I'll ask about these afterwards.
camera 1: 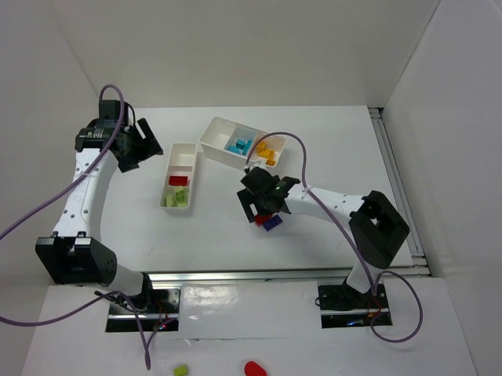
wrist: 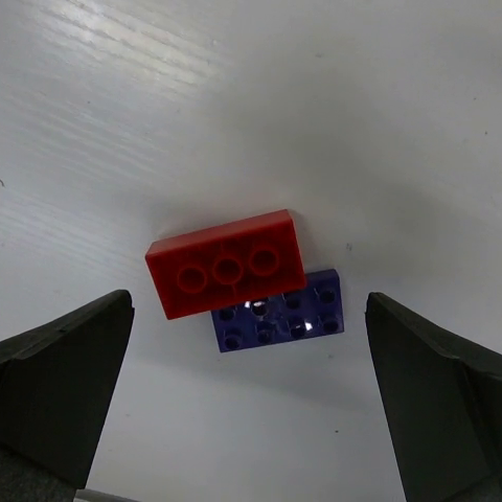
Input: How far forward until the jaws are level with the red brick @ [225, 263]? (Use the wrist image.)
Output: 3 centimetres
